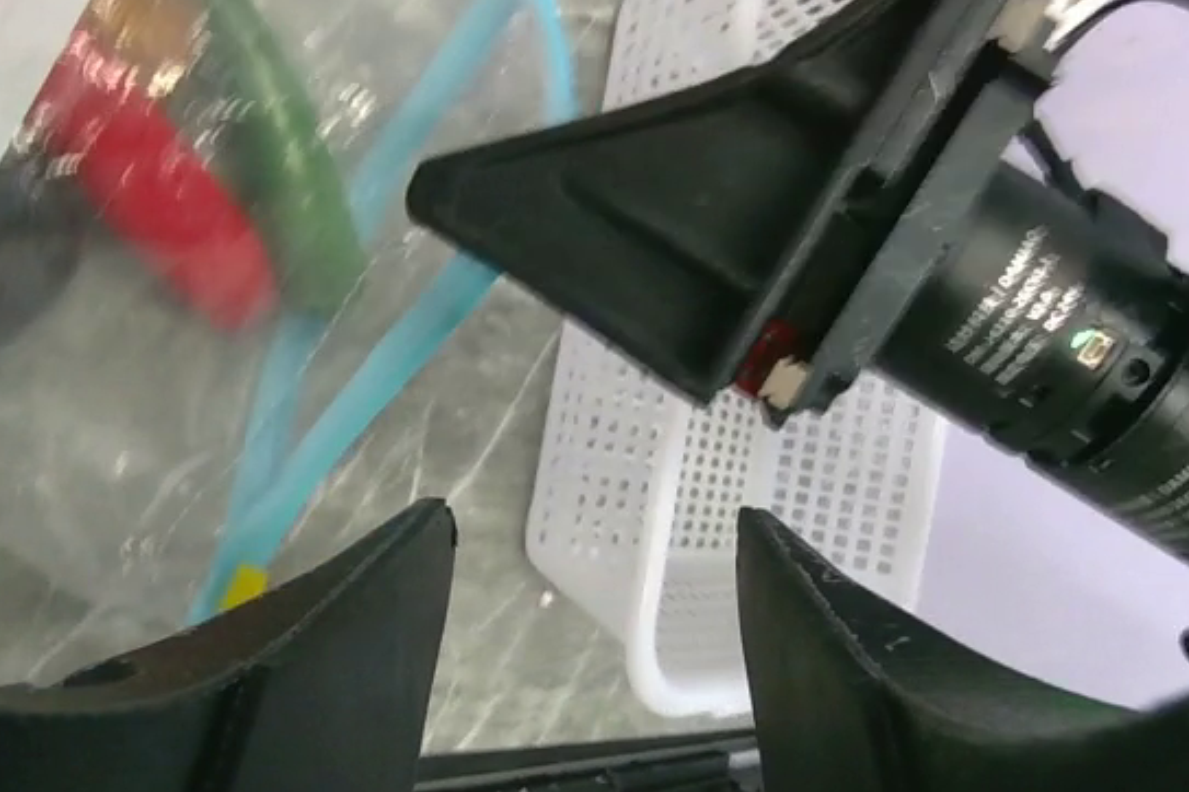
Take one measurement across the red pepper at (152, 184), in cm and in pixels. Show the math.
Physical size: about 3.0 cm
Opposite edges: (107, 219), (196, 152)
Size in the image = sqrt((196 - 107)^2 + (219 - 152)^2) = 111 px
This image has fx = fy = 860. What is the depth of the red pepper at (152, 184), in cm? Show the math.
Depth = focal length * physical size / size in the image = 860 * 3.0 / 111 = 23.2 cm
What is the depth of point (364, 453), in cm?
32.9
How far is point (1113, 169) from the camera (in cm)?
74.8
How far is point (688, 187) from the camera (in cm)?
16.8
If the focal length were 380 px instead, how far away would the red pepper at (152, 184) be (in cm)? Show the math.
Depth = focal length * physical size / size in the image = 380 * 3.0 / 111 = 10.3 cm
